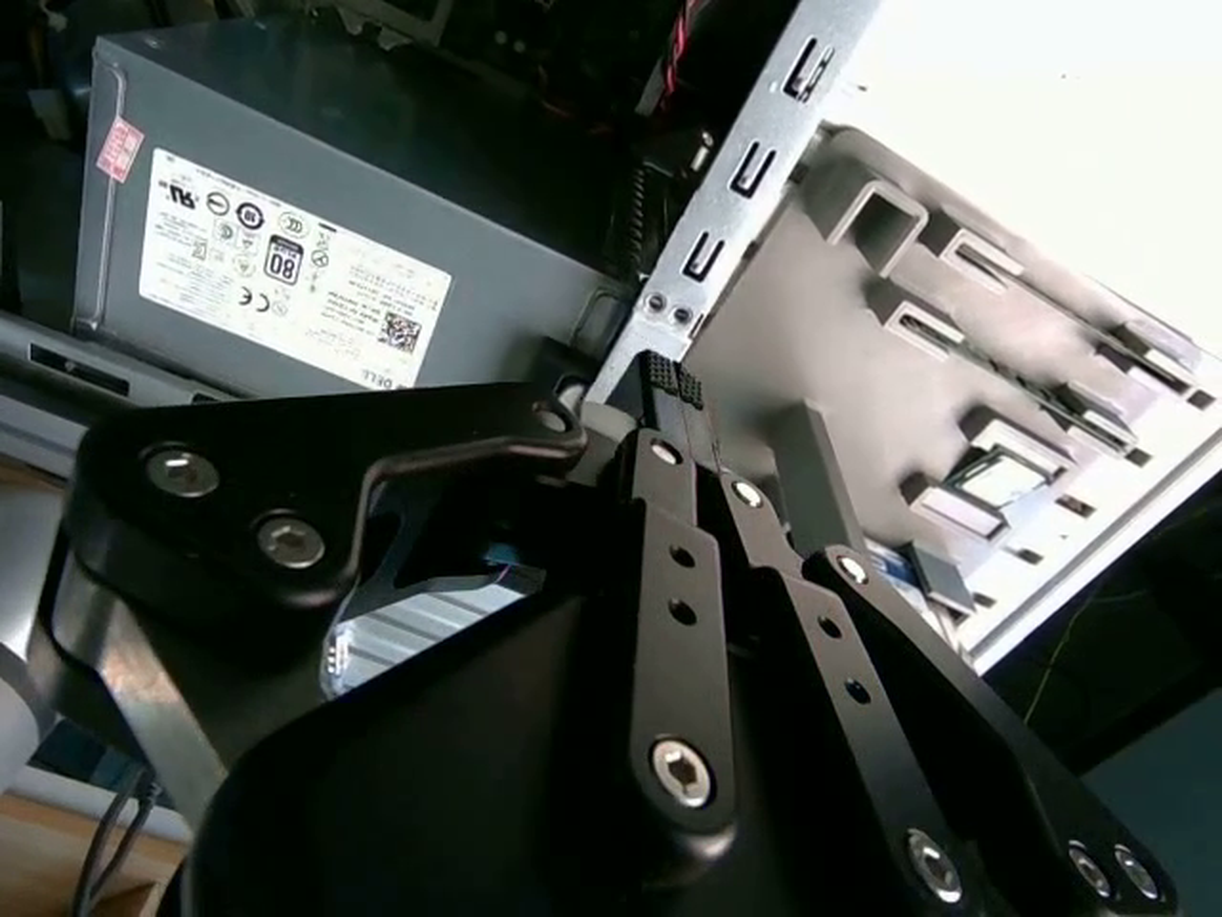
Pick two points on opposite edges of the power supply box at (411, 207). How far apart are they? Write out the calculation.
Real size ≈ 14.5 cm
Endpoints: (83, 207), (610, 207)
Size in pixels = 610 − 83 = 527 px
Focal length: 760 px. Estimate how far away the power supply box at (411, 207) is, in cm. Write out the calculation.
Distance = focal length × real size ÷ size in pixels = 760 × 14.5 ÷ 527 = 20.9 cm
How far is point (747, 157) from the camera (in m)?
0.164
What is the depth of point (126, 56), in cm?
17.3
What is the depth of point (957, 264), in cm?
31.8
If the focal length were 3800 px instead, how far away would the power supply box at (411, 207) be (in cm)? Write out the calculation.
Distance = focal length × real size ÷ size in pixels = 3800 × 14.5 ÷ 527 = 104.6 cm
